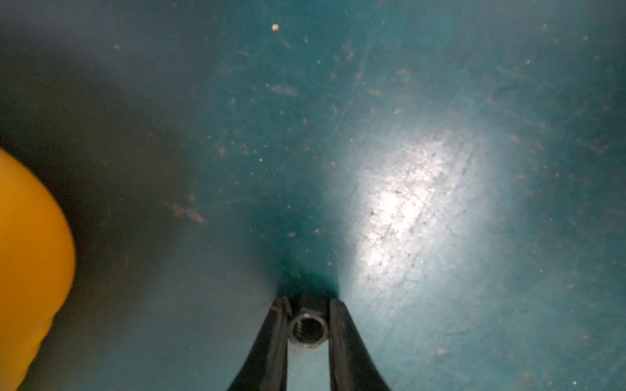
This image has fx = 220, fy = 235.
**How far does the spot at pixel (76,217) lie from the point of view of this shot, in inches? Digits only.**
3.2

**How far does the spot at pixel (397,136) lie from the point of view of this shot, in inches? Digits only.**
2.9

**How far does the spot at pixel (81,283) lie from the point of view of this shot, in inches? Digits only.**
3.6

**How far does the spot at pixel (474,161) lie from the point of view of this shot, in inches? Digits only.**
3.0

